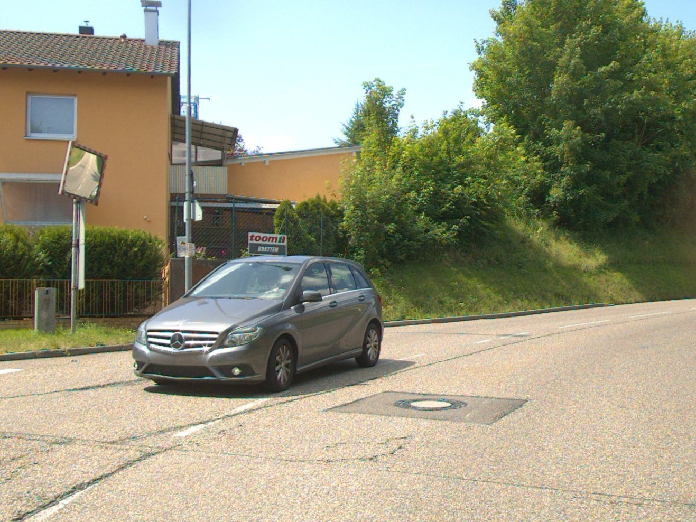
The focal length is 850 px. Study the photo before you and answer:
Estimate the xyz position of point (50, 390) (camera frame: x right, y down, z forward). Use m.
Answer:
(-3.42, 1.43, 10.11)

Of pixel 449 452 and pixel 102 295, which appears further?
pixel 102 295

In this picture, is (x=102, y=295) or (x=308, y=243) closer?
(x=102, y=295)

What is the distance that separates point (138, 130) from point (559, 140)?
16909mm

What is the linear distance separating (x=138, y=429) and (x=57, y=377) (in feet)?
13.7

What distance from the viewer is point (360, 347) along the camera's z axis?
12.0m

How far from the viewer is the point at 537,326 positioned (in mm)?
18990

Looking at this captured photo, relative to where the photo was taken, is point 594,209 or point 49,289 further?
point 594,209

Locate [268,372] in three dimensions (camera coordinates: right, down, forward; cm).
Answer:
(-92, 123, 1000)

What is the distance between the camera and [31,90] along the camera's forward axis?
24.9m

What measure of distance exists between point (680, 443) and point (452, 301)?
17.6 meters

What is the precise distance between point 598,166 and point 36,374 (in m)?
30.9

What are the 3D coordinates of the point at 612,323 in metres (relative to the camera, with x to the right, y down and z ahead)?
(6.26, 1.40, 19.82)

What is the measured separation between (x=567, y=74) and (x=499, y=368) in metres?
23.6

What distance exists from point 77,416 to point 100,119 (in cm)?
1830

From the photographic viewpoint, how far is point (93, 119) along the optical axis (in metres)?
25.2

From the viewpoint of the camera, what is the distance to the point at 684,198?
45.2 meters

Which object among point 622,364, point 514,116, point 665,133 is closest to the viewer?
point 622,364

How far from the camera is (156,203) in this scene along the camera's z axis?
25339 millimetres

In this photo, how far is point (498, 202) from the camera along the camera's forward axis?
29.5 metres

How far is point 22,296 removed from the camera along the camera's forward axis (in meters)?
17.5

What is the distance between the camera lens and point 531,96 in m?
36.4

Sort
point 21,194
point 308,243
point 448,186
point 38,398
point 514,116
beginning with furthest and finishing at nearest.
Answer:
point 514,116 > point 448,186 > point 21,194 > point 308,243 > point 38,398
